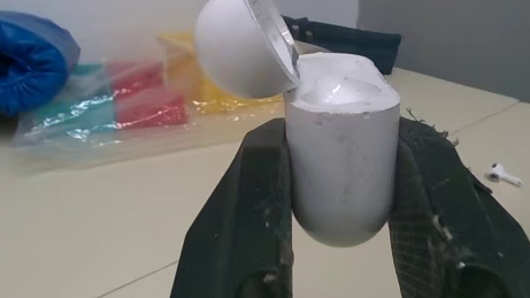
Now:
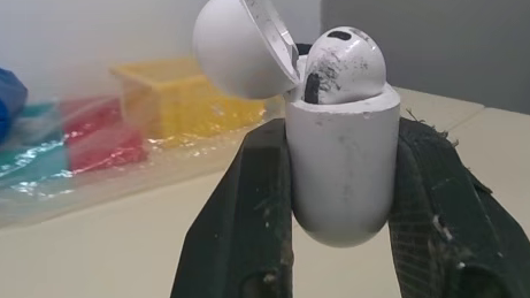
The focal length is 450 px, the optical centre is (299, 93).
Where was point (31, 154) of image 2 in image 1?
[84, 106]
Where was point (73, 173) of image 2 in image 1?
[122, 125]
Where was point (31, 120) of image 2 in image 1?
[81, 78]
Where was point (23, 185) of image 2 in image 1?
[77, 132]
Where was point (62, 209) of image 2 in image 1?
[111, 157]
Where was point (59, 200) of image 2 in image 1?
[108, 149]
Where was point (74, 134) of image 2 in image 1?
[123, 90]
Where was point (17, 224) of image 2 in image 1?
[72, 166]
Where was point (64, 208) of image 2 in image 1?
[113, 156]
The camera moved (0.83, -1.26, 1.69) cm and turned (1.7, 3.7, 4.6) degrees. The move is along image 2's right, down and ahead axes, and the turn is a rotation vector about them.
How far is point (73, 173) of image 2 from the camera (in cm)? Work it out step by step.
Match in image 1: (122, 125)
Lens distortion: small
Corrected for the turn = (122, 125) rotated by (-1.7, -3.7, -4.6) degrees = (91, 155)
Parallax in x = 91 - 73 = 18 px
Pixels from centre = 91 - 299 = -208 px
Depth = (focal length * move right - pixels from centre * move ahead) / parallax = (450 * 0.83 - (-208) * 1.69) / 18 = (373.5 - (-351.52)) / 18 = 725.02 / 18 = 40.3 cm
